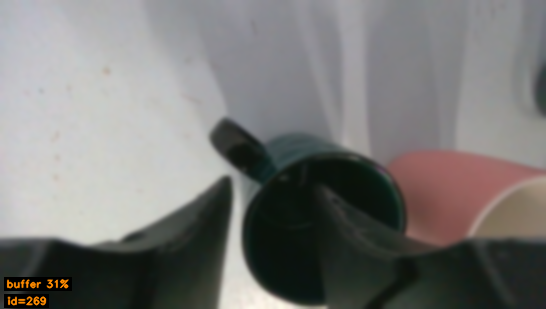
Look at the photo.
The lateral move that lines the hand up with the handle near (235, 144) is 18 mm left.
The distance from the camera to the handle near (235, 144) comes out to 137 mm.
